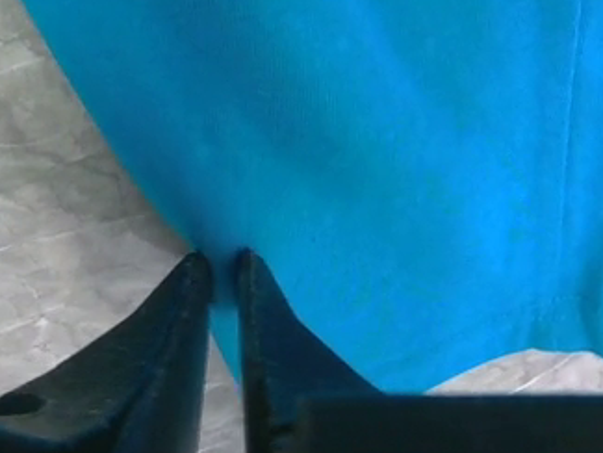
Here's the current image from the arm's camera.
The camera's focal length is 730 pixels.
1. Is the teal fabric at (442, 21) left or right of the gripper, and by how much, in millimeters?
right: 41
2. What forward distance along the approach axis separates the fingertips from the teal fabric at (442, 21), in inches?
1.1
